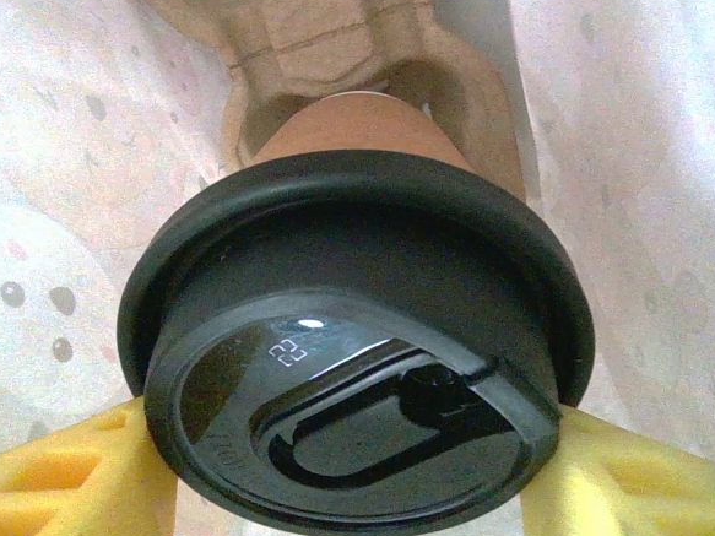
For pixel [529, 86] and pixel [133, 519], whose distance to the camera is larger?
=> Measured from the camera, the farther of pixel [529, 86] and pixel [133, 519] is pixel [529, 86].
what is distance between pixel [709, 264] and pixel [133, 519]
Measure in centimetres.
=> As the crow flies, pixel [709, 264] to pixel [133, 519] is 26.2 cm.
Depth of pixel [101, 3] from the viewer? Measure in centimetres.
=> By my estimate, pixel [101, 3] is 19.1 cm from the camera.
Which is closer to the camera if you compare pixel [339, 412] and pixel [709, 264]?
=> When pixel [339, 412] and pixel [709, 264] are compared by distance to the camera, the closer is pixel [339, 412].
